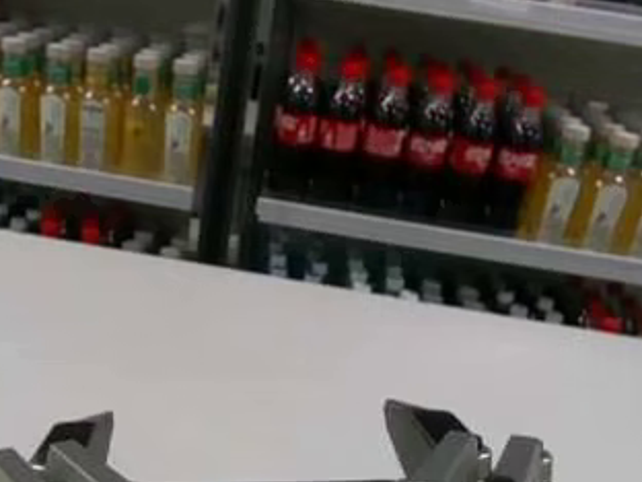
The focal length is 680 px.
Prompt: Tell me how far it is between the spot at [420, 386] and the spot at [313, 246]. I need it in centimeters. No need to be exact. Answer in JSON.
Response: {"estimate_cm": 86}

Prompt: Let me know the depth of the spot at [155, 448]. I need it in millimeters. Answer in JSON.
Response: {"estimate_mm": 376}

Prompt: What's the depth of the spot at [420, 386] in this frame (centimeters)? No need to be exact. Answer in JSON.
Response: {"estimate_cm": 50}

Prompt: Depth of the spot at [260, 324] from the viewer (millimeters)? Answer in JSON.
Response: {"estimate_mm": 542}

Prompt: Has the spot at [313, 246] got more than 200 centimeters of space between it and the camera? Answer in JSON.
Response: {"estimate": false}

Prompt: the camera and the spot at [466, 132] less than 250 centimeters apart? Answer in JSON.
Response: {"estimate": true}

